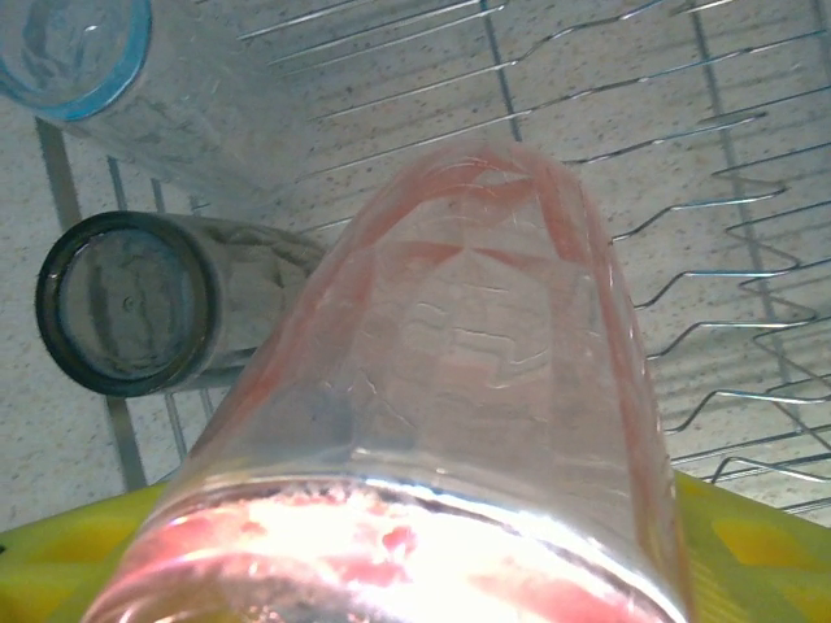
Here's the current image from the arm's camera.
Question: For the blue-rimmed cup seen at <78, 52>, give the up-or-down offset from the gripper's boresight in the wrist image. In centimeters, please. Round it.
Answer: up by 7 cm

Question: Does the blue-rimmed cup seen at <78, 52> sit on the left-hand side of the gripper in this picture?
Answer: yep

Question: Across and up/down, how far is the smoky grey cup seen at <130, 304> from where the TCP is pointing (centimeters)? Round it.
Answer: left by 9 cm, up by 0 cm

Question: Given the gripper's current pointing direction, how far ahead of the fingertips is the blue-rimmed cup seen at <78, 52> (centimeters)? Round it.
Answer: 11 cm

Question: Distance the end effector must still advance to come level with the smoky grey cup seen at <130, 304> (centimeters)? Round it.
Answer: 8 cm

